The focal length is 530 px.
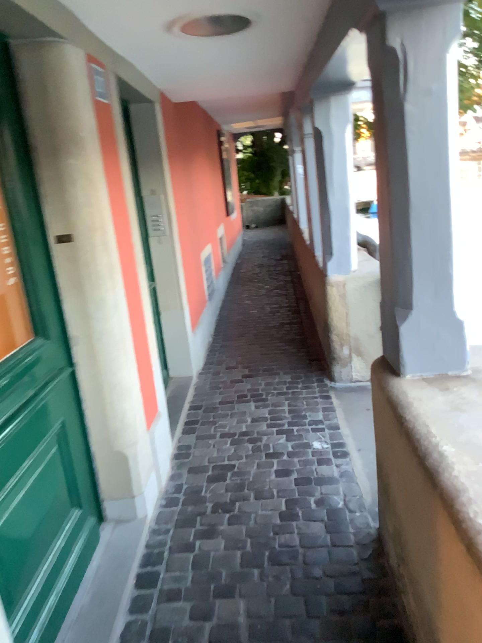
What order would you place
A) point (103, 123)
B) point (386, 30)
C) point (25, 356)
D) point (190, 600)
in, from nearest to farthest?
point (386, 30) < point (25, 356) < point (190, 600) < point (103, 123)

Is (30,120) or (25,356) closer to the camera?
(25,356)

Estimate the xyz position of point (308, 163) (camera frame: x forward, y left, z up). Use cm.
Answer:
(342, -44, 97)

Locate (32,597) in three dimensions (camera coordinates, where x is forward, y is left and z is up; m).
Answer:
(1.64, 0.64, -0.87)

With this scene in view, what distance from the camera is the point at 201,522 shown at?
2295 mm

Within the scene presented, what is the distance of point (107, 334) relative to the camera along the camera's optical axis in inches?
85.9

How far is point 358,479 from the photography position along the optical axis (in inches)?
99.3

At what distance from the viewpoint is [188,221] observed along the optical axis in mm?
4191

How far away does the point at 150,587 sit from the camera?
1.94 m

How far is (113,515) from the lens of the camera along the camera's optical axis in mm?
2273

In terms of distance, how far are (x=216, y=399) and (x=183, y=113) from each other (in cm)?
219

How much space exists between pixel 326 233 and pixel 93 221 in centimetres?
185

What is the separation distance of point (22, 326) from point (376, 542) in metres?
1.69

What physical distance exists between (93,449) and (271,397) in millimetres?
1562

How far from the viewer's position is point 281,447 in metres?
2.89

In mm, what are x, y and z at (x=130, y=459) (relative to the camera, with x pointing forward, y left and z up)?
(2283, 469, -623)

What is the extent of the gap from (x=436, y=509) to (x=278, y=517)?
1.23m

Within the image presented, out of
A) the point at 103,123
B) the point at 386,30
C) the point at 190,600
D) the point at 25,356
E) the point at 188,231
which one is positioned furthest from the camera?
the point at 188,231

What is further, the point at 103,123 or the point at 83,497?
the point at 103,123

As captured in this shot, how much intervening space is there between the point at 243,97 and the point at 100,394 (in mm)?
2706

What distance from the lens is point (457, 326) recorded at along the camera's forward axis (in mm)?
1682

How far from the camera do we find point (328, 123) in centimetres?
327

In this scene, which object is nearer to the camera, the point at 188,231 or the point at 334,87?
the point at 334,87
